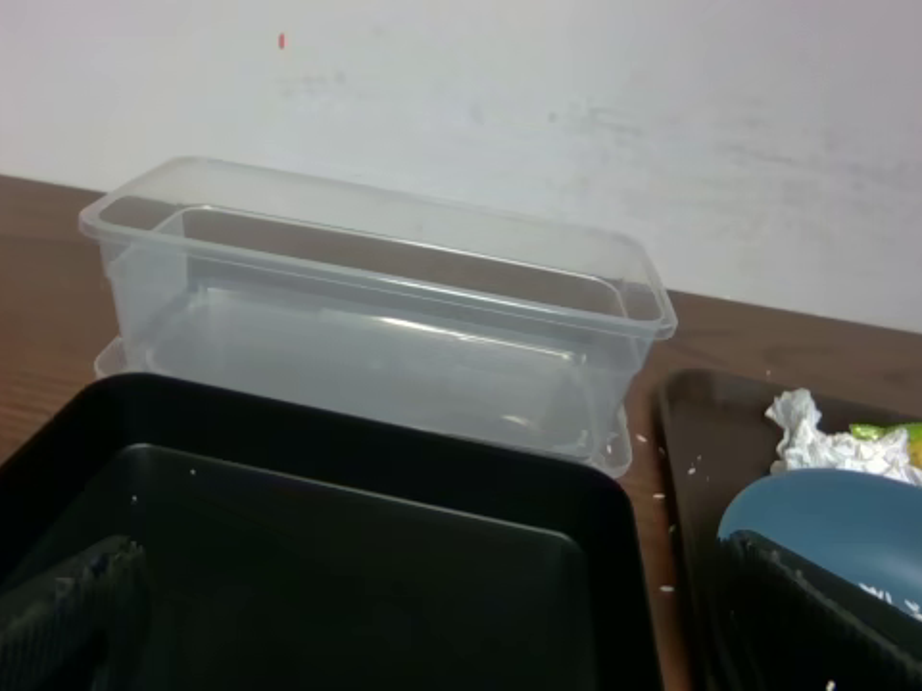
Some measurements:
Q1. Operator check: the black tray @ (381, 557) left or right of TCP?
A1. left

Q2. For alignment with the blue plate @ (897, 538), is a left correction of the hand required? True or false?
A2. false

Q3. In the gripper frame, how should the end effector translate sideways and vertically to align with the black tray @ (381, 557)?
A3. 0.8 in left and 5.8 in down

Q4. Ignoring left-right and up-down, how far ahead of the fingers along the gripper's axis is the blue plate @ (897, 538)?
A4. 6.7 in

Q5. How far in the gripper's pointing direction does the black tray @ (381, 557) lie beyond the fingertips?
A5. 5.9 in

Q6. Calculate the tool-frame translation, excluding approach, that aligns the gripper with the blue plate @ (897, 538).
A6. 9.5 in right and 6.1 in down

